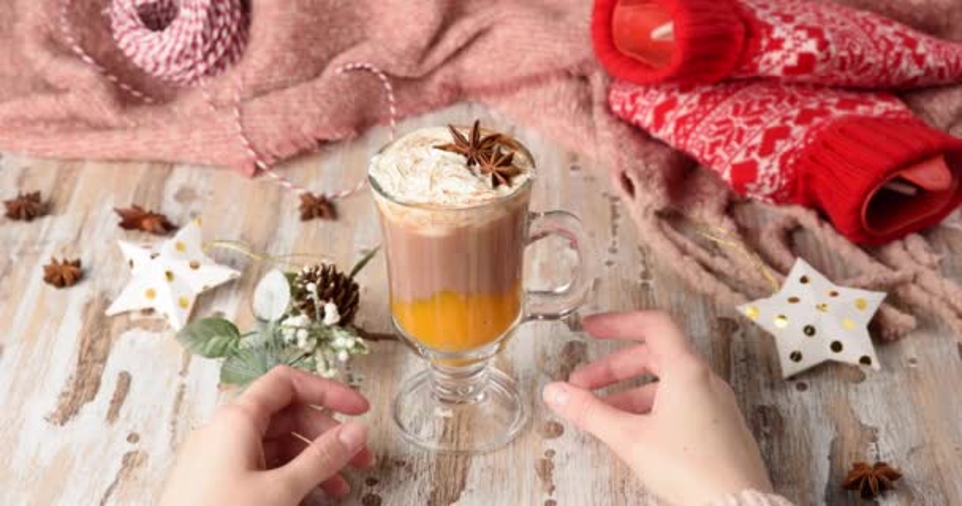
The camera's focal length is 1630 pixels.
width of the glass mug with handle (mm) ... 95
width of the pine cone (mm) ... 35
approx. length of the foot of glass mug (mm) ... 69
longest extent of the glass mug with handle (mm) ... 154
